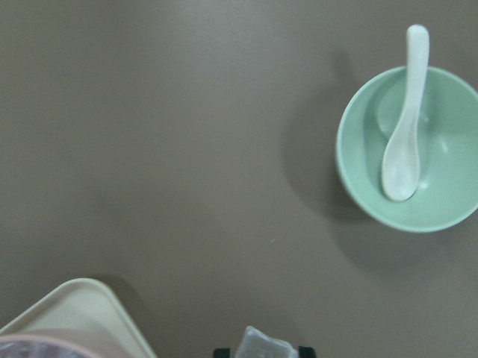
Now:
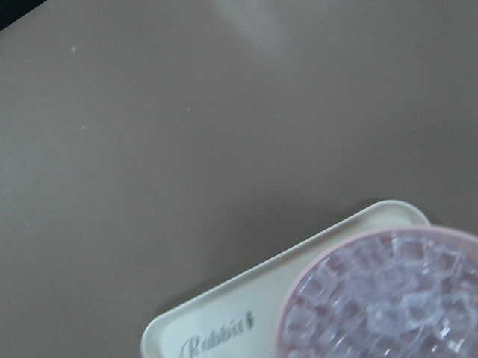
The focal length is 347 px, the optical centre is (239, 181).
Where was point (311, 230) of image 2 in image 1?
[11, 312]
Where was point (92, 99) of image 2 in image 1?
out of view
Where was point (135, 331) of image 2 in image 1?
out of view
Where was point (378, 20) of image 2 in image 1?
[64, 85]
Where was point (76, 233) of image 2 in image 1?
out of view
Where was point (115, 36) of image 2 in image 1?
out of view
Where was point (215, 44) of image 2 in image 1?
out of view
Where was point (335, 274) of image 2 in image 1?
out of view
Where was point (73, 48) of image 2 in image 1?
out of view
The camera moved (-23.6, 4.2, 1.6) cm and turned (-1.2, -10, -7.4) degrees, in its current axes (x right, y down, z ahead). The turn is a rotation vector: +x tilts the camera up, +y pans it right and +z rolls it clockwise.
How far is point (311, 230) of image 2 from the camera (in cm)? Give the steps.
Same point in image 1: (11, 312)
Lens distortion: small
Without the rotation = (11, 312) rotated by (1.2, 10, 7.4) degrees = (78, 268)
Disparity in x = 78 − 311 = -233 px
Pixels from centre = 78 − 239 = -161 px
Depth = (focal length × move right − pixels from centre × move ahead) ÷ disparity = (347 × (-23.6) − (-161) × 1.6) ÷ (-233) = (-8189.2 − (-257.6)) ÷ (-233) = -7931.6 ÷ (-233) = 34.0 cm
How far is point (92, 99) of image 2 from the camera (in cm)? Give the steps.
Same point in image 1: out of view, so can't triangulate
Depth by eye ≈ 38.6 cm
